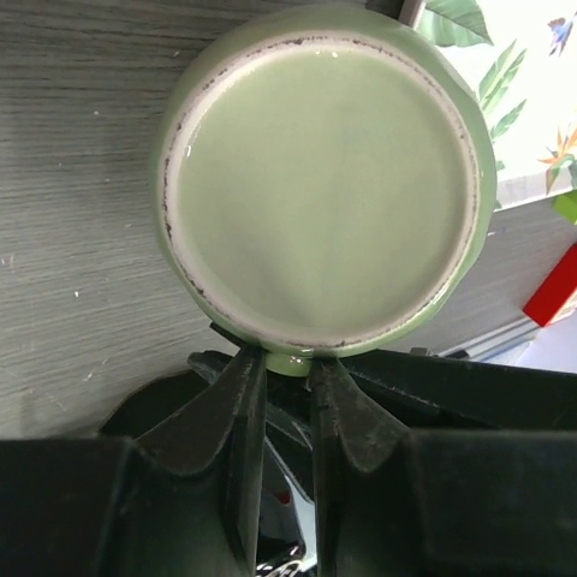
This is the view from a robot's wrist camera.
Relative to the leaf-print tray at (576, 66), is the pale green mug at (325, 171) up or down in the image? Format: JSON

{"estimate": "down"}

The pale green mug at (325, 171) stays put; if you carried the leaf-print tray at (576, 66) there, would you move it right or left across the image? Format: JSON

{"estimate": "left"}

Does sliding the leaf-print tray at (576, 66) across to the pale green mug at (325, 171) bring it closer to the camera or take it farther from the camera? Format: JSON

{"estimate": "closer"}

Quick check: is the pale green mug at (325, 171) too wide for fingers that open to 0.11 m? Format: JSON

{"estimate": false}

